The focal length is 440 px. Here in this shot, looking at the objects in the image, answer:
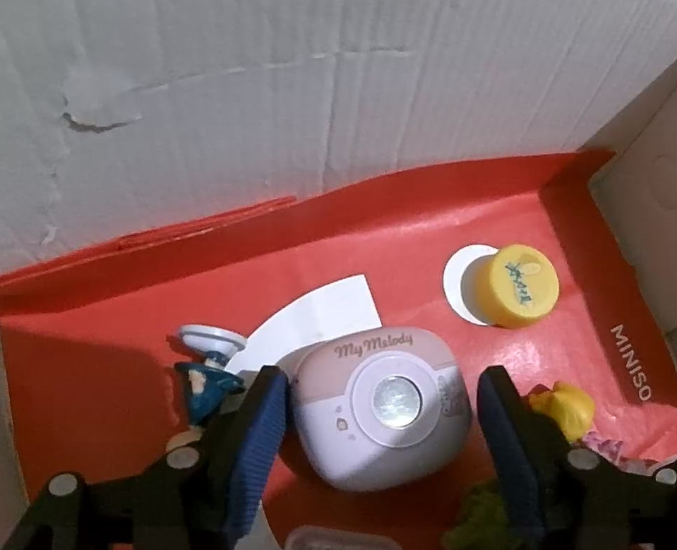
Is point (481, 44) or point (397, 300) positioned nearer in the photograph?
point (481, 44)

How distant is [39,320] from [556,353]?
0.186 m

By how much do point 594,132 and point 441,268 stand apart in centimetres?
8.2

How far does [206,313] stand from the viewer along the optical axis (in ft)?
0.445

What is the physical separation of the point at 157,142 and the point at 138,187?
15 mm

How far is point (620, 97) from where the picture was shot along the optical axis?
0.122m

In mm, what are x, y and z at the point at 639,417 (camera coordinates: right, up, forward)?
(118, -59, 135)

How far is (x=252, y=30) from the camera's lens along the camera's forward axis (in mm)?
75

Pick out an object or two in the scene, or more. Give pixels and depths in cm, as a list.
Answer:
- cardboard box (255, 73): 8.5 cm
- yellow jar (519, 288): 13.8 cm

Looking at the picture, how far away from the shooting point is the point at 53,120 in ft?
0.239

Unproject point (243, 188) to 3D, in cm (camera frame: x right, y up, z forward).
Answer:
(-2.7, 2.4, 11.6)

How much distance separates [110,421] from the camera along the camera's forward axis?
0.388 ft

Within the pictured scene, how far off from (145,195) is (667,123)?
187 mm

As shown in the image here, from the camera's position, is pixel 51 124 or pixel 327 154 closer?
pixel 51 124

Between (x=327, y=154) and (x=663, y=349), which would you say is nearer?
(x=327, y=154)

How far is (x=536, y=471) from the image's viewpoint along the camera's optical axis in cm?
6.9

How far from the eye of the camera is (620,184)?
0.159m

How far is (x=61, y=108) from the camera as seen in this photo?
0.072 metres
